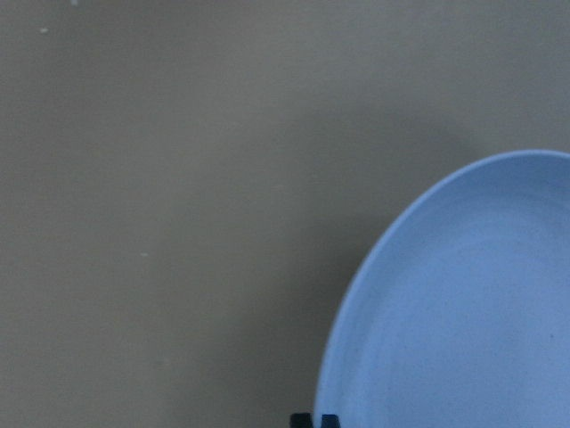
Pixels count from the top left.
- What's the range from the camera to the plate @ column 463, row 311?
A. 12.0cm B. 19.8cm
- B
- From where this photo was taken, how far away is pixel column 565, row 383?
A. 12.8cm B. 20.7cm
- B
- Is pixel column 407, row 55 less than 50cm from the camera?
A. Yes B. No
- A
